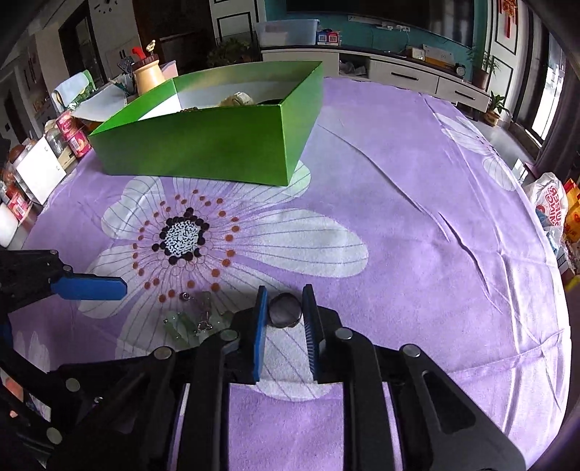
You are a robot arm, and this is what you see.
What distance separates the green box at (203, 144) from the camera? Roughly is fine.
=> 7 in
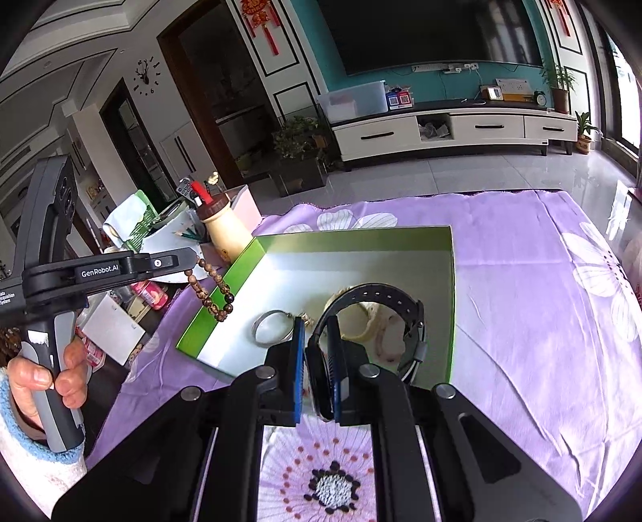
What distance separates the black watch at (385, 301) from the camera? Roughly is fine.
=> 5 in
